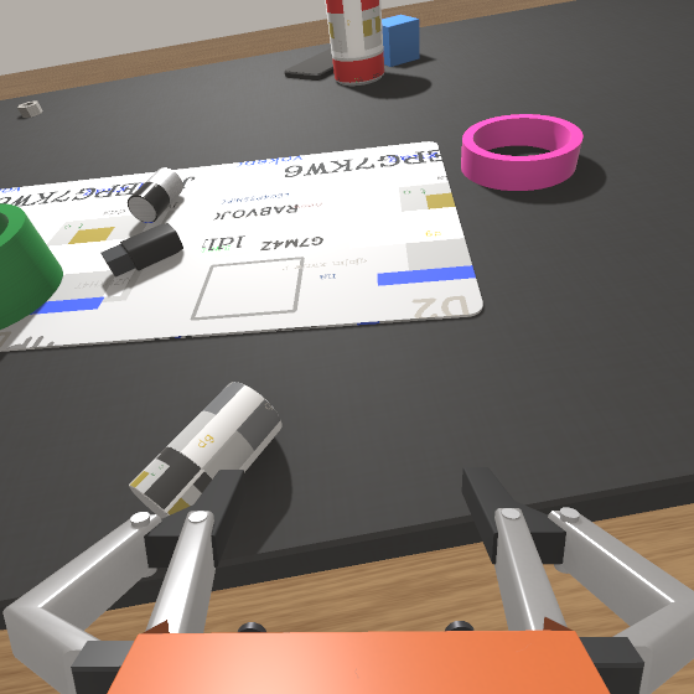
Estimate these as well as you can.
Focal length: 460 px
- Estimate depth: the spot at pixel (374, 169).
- 41.9cm
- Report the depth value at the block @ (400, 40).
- 61.9cm
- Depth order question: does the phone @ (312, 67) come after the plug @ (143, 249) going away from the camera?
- yep
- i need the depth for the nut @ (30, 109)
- 66.8cm
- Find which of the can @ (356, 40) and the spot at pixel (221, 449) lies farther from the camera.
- the can @ (356, 40)
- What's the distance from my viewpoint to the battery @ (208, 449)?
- 19.2cm
